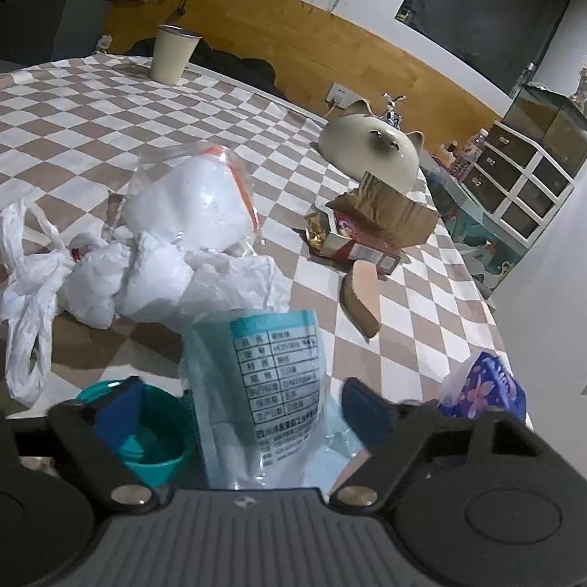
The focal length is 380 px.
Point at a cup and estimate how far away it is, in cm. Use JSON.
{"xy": [174, 54], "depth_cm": 56.5}
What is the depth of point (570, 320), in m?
0.754
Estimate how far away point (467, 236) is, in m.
1.052
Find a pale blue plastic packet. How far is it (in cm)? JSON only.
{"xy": [276, 382], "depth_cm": 12.8}
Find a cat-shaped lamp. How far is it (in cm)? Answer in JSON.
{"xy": [373, 152], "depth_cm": 53.9}
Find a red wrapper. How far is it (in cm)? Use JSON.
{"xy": [348, 244], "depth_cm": 32.3}
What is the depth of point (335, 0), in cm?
114.0
